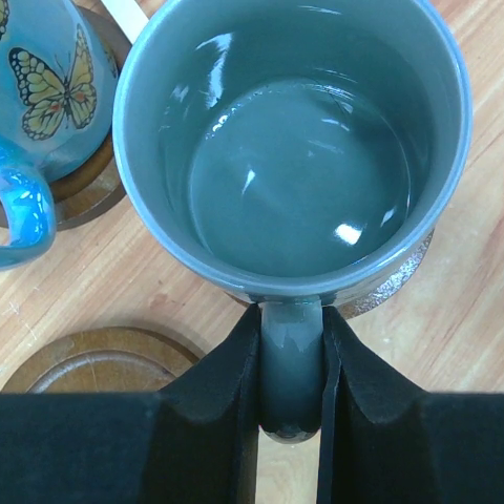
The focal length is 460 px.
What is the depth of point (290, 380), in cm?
11.3
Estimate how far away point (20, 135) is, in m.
0.16
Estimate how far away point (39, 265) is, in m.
0.21
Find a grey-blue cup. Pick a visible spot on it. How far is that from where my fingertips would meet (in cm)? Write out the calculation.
Where the fingertips would meet: pixel (298, 313), depth: about 14.9 cm
Grey-blue cup: pixel (294, 104), depth: about 17.8 cm
Ahead = object depth - fingertip depth = 17.8 - 14.9 = 2.9 cm
Right of the fingertips: about -0.2 cm
Down from the fingertips: about -7.8 cm
Total distance = sqrt(ahead^2 + right^2 + down^2) = sqrt(2.9^2 + (-0.2)^2 + (-7.8)^2) = 8.3 cm
